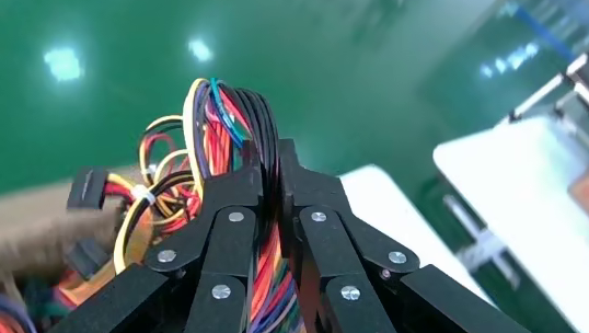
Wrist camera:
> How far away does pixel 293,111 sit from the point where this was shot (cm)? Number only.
247.2
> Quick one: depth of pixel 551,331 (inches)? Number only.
100.9
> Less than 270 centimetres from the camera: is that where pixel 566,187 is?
Yes
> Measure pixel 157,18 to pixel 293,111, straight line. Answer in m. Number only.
0.819
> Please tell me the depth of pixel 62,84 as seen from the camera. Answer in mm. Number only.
1643
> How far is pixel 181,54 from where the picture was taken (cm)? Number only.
212.7
